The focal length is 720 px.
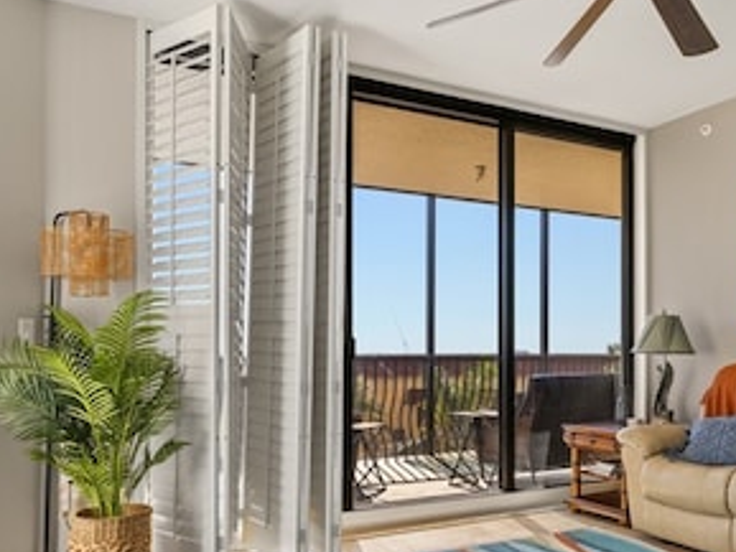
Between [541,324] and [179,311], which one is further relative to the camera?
[541,324]

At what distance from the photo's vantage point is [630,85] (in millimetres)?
4557

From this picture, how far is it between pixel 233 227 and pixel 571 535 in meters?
2.62

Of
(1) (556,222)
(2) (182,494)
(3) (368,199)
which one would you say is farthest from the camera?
(1) (556,222)

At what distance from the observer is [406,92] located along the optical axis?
4.72 metres

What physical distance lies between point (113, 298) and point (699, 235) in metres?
3.81

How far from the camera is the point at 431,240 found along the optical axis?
5463 mm

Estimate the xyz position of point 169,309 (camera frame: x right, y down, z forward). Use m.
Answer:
(-0.98, 0.18, 3.73)

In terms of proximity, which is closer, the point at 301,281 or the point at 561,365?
the point at 301,281

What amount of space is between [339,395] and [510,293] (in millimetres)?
1664

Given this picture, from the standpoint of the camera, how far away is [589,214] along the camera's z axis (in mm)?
5718

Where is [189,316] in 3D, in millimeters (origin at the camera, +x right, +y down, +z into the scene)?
(-860, 215, 3638)

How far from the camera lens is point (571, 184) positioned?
19.1 feet

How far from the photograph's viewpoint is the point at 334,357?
3851mm

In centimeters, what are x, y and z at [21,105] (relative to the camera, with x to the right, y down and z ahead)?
(-160, -78, 363)

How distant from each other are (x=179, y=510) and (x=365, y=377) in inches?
89.2

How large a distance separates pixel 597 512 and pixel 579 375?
113 centimetres

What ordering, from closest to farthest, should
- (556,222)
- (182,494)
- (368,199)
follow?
(182,494), (368,199), (556,222)

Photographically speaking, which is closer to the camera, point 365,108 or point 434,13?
point 434,13

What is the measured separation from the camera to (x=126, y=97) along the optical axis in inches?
155

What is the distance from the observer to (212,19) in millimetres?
3704

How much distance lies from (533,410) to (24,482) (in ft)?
10.7

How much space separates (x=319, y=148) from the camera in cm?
399
